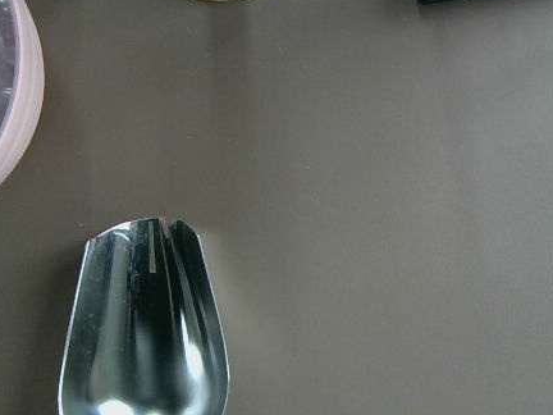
How much distance separates the camera from the surface at (319, 360)? Use a full sentence.
=> The camera is separated from the surface at (319, 360) by 0.387 m.
Report the point-to-point distance between the surface at (389, 293) and the surface at (534, 177). Use a full sentence.
=> The actual distance between the surface at (389, 293) and the surface at (534, 177) is close to 0.123 m.
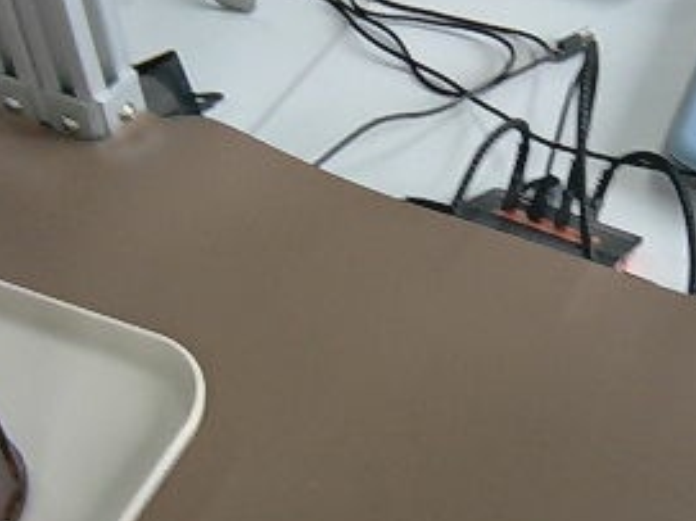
How much distance separates the camera from the surface at (427, 363)? Use a full sentence.
=> The camera is separated from the surface at (427, 363) by 0.477 m.
Report the point-to-point distance between the surface at (484, 417) and the surface at (291, 150). Use a full sentence.
=> The actual distance between the surface at (484, 417) and the surface at (291, 150) is close to 0.306 m.
